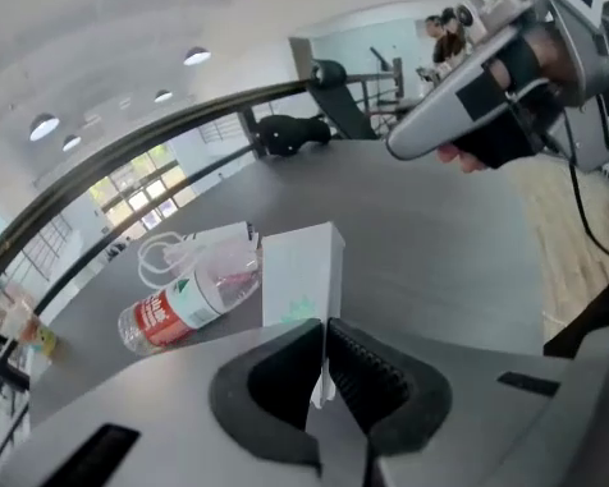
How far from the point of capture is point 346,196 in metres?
0.371

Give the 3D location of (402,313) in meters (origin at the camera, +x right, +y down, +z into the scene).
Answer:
(0.099, 0.075, 0.182)

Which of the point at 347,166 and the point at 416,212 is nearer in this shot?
the point at 416,212

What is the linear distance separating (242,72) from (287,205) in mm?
5595

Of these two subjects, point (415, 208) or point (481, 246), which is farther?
point (415, 208)

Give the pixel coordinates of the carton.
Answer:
(302, 272)

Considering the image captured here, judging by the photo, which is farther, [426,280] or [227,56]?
[227,56]

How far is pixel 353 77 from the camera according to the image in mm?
1211

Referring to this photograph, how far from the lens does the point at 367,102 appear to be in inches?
57.17

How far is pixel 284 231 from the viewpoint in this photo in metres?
0.335

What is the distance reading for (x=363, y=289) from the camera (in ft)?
0.709

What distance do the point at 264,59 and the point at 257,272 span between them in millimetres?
5361

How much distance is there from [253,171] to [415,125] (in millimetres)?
608

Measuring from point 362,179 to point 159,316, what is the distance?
0.427 m

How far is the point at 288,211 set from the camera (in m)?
0.382

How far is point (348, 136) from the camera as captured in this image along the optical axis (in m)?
0.876

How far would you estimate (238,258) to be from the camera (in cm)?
24.6

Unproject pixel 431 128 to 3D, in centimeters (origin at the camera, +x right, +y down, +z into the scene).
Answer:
(7.1, -6.4, 8.4)
